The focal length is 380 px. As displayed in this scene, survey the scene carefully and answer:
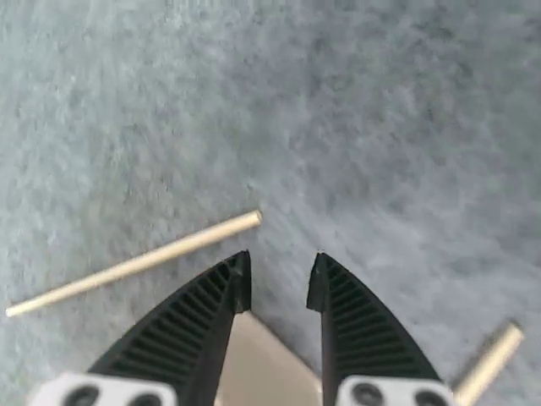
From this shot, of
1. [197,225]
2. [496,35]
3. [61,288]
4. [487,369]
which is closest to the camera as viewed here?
[496,35]

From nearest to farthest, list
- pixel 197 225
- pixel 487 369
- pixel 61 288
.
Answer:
1. pixel 487 369
2. pixel 197 225
3. pixel 61 288

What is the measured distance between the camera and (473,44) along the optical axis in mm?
122

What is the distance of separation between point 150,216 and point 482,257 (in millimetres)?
148

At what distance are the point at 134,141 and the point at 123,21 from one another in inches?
2.12

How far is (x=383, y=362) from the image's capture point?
0.085m

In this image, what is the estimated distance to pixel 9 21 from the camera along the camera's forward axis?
20.4cm

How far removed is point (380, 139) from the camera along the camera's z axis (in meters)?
0.139

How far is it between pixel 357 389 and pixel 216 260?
114 mm

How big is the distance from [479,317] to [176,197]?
0.137 metres

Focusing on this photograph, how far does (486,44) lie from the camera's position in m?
0.121

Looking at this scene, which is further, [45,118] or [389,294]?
[45,118]

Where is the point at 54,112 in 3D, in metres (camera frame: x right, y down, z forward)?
(-0.119, -0.048, 0.203)

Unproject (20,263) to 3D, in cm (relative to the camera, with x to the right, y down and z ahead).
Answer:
(-16.4, 3.8, 24.3)

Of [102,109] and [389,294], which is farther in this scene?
[102,109]

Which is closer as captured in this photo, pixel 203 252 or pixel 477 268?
pixel 477 268

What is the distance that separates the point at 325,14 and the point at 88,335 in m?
0.217

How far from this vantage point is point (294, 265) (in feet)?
0.539

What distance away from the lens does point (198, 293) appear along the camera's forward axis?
108 millimetres

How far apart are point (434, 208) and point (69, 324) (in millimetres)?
221

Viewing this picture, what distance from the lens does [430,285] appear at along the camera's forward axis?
0.143 metres

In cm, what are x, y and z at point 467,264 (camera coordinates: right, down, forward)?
(6.7, 2.2, 13.7)

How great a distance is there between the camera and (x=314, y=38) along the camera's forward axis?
0.465 ft
